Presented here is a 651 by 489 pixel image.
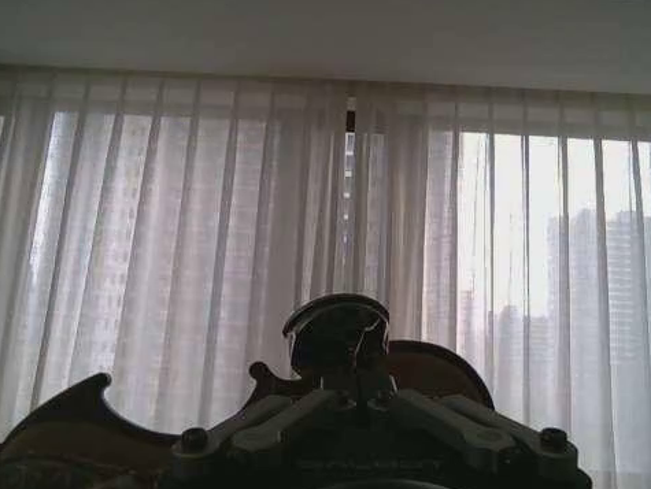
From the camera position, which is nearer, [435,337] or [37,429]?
[37,429]

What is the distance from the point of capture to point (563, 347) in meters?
2.388

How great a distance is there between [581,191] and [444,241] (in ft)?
2.328

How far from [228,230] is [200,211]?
16.6 cm

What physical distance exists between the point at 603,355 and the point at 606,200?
0.735 metres

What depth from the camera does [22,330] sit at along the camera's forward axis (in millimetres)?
2475

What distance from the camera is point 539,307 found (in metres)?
2.436

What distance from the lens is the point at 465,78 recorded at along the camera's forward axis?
2420 millimetres

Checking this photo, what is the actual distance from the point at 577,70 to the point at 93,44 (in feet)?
6.828

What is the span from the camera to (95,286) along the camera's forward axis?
8.198 ft

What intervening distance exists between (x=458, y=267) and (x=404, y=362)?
86.2 cm

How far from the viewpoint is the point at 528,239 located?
2.514 metres

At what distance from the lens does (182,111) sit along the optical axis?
269.1cm

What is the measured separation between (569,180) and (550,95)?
17.83 inches

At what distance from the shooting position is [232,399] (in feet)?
7.752

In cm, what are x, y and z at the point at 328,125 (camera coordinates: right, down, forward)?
(1.4, -58.8, 266.3)

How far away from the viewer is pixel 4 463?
1.545 m

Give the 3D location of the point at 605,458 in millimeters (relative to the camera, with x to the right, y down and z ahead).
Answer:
(1211, 927, 2269)

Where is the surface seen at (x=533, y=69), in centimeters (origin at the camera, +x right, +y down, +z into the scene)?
(88.6, -74.7, 228.4)

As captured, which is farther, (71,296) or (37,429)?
(71,296)

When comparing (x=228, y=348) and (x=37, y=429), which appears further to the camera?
(x=228, y=348)
